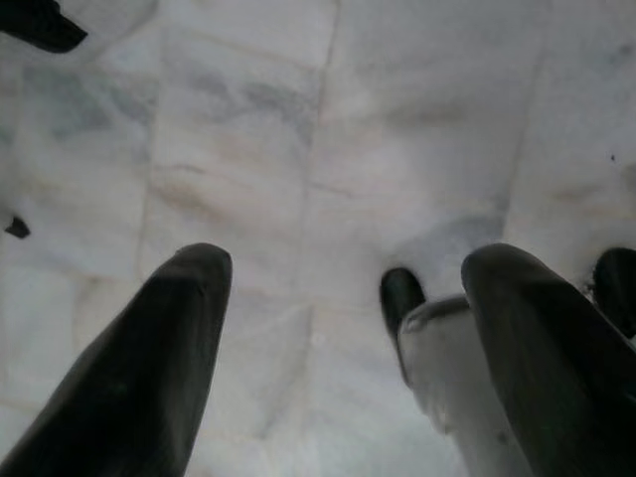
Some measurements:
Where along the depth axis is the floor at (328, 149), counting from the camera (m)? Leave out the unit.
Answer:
0.655
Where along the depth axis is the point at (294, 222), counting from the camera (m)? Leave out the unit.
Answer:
0.664
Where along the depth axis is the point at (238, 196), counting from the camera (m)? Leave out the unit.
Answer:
0.675
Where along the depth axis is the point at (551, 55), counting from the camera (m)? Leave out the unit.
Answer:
0.614
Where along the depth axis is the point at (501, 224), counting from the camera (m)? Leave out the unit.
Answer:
0.626
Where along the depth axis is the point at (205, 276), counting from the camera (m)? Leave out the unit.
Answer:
0.080
